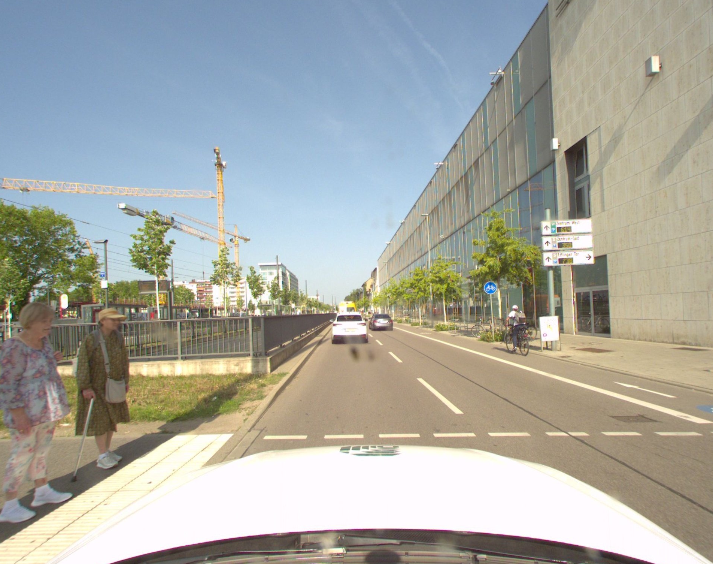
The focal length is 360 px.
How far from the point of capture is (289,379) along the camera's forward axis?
839 cm

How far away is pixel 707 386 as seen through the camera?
22.7 feet

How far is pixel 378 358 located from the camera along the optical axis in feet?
42.1

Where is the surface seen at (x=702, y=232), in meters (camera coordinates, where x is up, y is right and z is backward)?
(1.49, 10.85, -11.27)

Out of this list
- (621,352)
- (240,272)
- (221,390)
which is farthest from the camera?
(240,272)

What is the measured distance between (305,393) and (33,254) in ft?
207

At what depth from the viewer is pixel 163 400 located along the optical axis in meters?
6.56

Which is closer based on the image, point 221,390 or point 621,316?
point 221,390

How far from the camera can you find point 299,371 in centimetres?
1009

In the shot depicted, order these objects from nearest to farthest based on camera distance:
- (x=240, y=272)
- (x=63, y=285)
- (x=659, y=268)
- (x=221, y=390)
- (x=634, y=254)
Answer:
(x=221, y=390)
(x=659, y=268)
(x=634, y=254)
(x=240, y=272)
(x=63, y=285)

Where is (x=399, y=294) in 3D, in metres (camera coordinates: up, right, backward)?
(-1.78, 5.78, -48.36)

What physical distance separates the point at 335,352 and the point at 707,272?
12990mm

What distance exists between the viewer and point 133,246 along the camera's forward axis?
17734 millimetres

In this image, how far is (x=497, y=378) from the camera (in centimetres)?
857

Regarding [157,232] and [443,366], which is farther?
[157,232]

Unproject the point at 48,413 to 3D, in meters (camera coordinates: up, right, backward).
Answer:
(-1.05, -2.47, -2.91)

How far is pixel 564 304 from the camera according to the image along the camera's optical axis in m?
18.3

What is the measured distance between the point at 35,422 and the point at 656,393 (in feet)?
30.1

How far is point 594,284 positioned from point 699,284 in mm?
5019

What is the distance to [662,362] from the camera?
9.54 metres

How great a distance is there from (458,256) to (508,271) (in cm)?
1789

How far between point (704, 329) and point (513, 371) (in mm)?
7071

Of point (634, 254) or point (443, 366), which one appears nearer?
point (443, 366)
